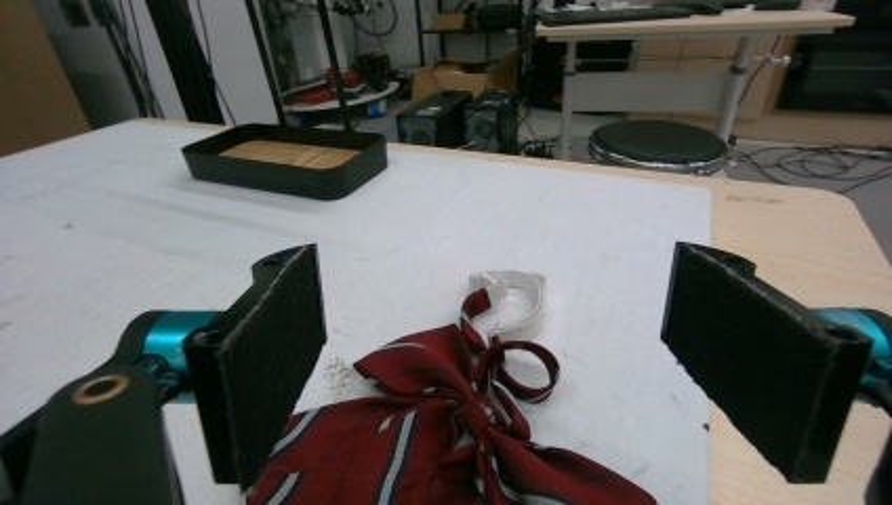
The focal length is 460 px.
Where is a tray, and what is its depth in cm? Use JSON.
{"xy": [251, 165], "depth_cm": 42.3}
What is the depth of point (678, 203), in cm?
34.6
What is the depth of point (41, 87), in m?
1.652
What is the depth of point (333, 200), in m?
0.395
